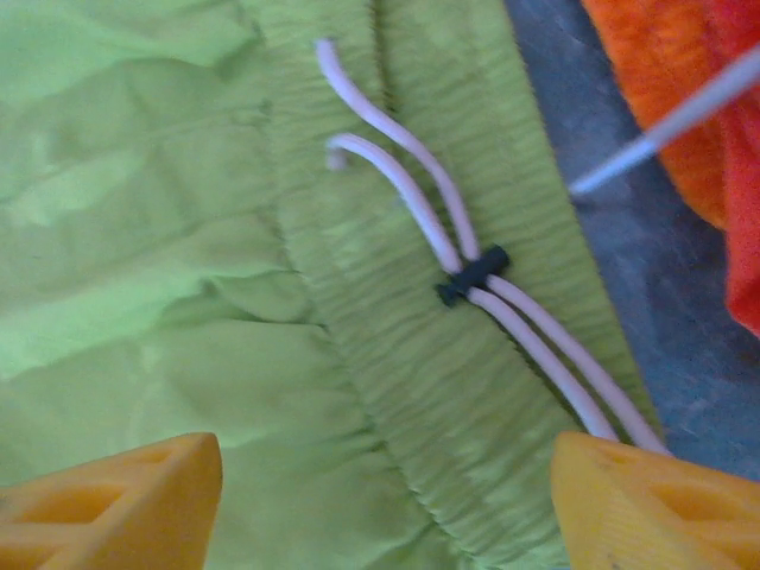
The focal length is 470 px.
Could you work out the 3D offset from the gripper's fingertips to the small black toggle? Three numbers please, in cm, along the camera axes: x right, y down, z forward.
(2.6, -3.7, 4.6)
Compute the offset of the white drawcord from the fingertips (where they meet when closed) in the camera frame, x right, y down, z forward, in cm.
(0.3, -6.9, 5.1)
